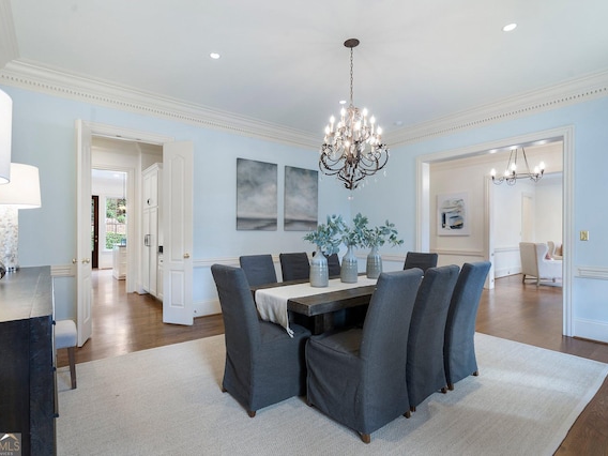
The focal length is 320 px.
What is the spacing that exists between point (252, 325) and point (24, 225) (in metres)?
2.91

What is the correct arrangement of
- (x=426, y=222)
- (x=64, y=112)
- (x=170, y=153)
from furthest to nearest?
(x=426, y=222)
(x=170, y=153)
(x=64, y=112)

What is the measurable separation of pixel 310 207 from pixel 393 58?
9.78 feet

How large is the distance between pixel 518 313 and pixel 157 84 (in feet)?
19.1

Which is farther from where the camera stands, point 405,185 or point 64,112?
point 405,185

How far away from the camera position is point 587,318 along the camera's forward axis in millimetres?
3694

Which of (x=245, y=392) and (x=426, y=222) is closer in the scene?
(x=245, y=392)

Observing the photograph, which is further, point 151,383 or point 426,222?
point 426,222

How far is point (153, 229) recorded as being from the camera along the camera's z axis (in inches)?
219

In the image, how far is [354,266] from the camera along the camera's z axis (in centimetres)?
293

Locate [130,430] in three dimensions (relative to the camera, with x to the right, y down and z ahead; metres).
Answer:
(-1.07, 1.24, 1.93)

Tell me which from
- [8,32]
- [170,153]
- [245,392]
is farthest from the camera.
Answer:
[170,153]

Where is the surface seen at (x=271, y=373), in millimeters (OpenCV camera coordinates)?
(-223, 987, 2173)

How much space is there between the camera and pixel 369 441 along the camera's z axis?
1848 millimetres

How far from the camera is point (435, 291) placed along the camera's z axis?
6.88 ft

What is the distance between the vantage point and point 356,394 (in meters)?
1.88

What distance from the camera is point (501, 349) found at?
11.0ft

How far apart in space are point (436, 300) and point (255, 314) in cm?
120

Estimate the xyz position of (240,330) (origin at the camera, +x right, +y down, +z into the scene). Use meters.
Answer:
(-0.43, 0.69, 2.16)

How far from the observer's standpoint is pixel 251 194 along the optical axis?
195 inches

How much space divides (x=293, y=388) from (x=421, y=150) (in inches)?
166

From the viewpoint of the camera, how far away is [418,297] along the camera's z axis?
2105 millimetres

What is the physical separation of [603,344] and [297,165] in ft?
15.0
